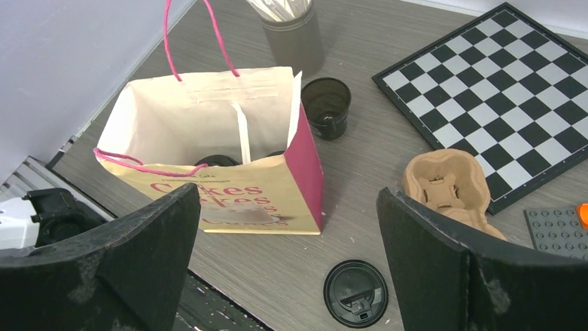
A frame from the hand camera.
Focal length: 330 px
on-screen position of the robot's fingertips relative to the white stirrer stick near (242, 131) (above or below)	below
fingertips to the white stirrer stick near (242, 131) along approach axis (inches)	8.8
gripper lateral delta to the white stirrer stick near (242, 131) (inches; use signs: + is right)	-2.6
